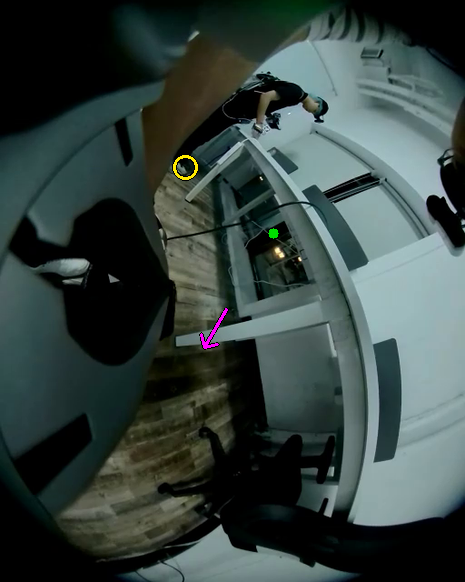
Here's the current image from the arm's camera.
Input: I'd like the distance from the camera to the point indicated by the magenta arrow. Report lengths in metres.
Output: 0.793 meters
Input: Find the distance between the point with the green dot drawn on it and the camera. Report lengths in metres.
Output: 1.457 meters
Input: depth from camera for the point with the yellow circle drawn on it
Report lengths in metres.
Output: 1.305 meters
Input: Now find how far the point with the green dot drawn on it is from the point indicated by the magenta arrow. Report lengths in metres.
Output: 1.344 meters
